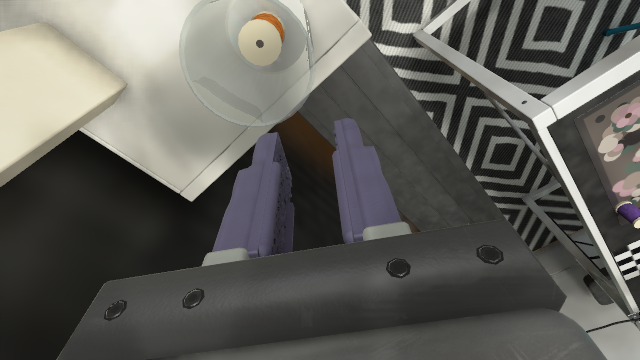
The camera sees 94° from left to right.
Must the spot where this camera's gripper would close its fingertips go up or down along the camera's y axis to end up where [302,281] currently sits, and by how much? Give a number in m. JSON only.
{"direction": "down", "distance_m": 0.036}

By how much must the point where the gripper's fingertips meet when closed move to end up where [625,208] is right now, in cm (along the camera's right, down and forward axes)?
(64.7, 7.5, 48.3)

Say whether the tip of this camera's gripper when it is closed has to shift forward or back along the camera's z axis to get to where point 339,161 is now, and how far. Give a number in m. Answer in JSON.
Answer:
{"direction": "back", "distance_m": 0.038}

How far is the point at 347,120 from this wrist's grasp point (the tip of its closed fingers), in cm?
2.5

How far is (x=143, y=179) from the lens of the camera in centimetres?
38.0

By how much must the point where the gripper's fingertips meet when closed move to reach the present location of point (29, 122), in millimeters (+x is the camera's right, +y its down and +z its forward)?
(-186, -23, 46)

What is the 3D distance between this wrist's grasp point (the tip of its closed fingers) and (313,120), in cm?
72.7

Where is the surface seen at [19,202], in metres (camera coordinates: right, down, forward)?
(-0.264, 0.020, 0.266)

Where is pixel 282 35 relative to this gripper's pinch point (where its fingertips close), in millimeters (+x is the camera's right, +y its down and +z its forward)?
(-26, -104, 96)

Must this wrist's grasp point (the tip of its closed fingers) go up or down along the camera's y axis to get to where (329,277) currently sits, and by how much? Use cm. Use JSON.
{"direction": "down", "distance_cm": 3.5}

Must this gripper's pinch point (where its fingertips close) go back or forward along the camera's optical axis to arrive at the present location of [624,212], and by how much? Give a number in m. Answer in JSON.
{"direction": "forward", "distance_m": 0.483}

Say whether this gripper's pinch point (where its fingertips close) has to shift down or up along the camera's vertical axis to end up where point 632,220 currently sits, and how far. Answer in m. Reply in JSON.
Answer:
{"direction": "down", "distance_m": 0.098}

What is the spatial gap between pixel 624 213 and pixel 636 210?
1.9 cm

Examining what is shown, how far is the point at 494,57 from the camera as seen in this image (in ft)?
3.904

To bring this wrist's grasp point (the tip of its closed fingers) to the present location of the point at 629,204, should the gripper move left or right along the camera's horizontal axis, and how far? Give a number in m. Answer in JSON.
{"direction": "right", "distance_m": 0.656}

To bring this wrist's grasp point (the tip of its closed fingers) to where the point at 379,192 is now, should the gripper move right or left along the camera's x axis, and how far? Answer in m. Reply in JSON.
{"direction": "right", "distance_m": 0.023}

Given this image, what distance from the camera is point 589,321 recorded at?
5.049ft

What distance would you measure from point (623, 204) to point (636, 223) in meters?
0.046

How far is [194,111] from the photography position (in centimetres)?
31.1
